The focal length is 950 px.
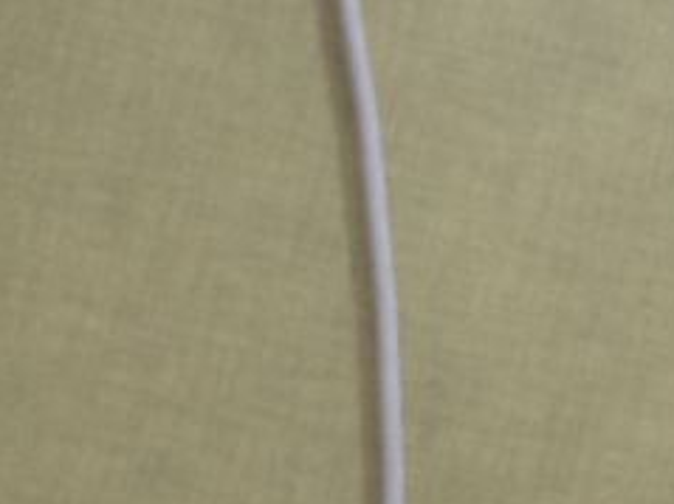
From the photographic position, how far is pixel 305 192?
21.5cm

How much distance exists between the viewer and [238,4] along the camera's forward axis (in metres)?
0.215

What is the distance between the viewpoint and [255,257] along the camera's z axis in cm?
21.4

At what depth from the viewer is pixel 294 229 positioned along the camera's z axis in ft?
0.705
